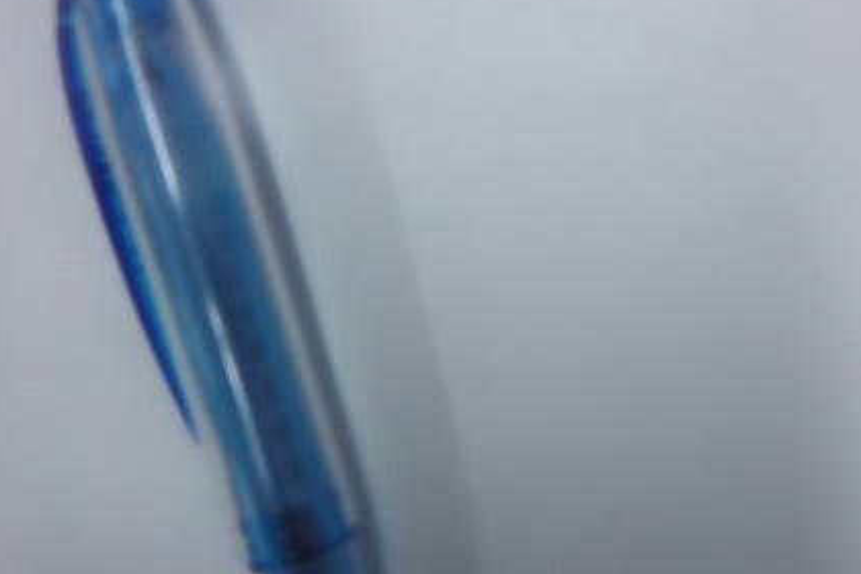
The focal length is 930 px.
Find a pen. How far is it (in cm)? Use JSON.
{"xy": [249, 398], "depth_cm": 9.2}
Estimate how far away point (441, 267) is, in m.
0.098
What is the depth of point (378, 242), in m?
0.098
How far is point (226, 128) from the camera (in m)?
0.092
